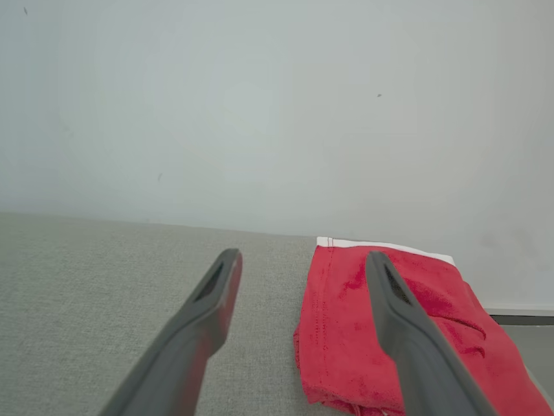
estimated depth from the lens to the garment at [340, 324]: 219 millimeters
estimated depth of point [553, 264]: 715 millimeters
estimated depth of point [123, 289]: 299 millimeters
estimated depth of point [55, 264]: 321 millimeters
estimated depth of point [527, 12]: 475 millimeters
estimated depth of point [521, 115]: 549 millimeters
